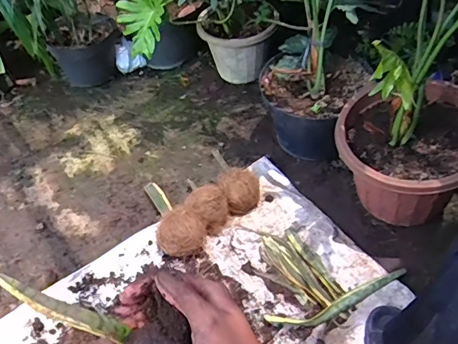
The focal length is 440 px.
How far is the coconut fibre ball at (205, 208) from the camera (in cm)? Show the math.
Opposite edges: (192, 190), (222, 229)
True span ≈ 11.3 cm
Span in pixels = √((222 - 192)² + (229 - 190)²) = 49 px
Distance from the camera = focal length × true span / span in pixels = 440 × 11.3 / 49 = 101.5 cm
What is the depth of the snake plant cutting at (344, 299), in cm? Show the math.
Opposite edges: (265, 320), (406, 272)
True span ≈ 29.8 cm
Span in pixels = √((406 - 265)² + (320 - 272)²) = 149 px
Distance from the camera = focal length × true span / span in pixels = 440 × 29.8 / 149 = 88.0 cm
